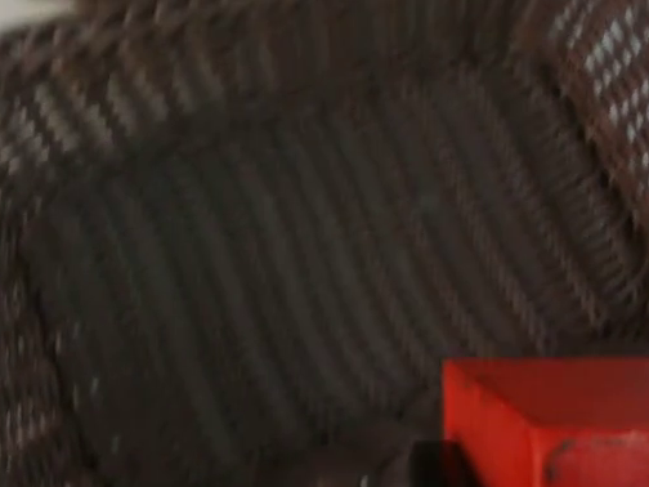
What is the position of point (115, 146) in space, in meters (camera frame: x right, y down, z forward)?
(-0.080, -0.037, 0.306)

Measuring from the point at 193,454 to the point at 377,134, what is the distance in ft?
0.477

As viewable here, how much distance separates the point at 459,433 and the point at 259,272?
192 millimetres

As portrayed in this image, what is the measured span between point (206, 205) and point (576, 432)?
0.792 ft

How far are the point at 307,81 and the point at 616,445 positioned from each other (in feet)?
0.847

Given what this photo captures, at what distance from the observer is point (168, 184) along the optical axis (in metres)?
0.308

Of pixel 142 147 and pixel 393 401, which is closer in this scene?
pixel 393 401

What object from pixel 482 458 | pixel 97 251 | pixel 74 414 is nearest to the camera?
pixel 482 458

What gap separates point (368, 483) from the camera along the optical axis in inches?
9.18

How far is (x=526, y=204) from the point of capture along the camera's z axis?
0.320 m

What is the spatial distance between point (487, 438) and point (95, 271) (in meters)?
0.223

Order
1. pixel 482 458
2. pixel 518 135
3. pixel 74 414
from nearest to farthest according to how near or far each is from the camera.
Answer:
pixel 482 458 → pixel 74 414 → pixel 518 135

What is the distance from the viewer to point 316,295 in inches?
11.77

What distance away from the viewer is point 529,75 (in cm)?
33.9

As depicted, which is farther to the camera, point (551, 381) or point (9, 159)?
point (9, 159)

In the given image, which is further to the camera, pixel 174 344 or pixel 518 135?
pixel 518 135

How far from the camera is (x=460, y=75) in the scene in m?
0.337

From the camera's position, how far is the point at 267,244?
0.304 meters

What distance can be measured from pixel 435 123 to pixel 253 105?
75 mm

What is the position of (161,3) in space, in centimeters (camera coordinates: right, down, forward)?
(-5.6, -8.2, 27.6)

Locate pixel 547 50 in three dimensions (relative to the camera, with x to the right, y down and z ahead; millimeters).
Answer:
(93, -80, 337)

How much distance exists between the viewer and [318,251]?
30.5 centimetres

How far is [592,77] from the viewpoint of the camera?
0.326 meters
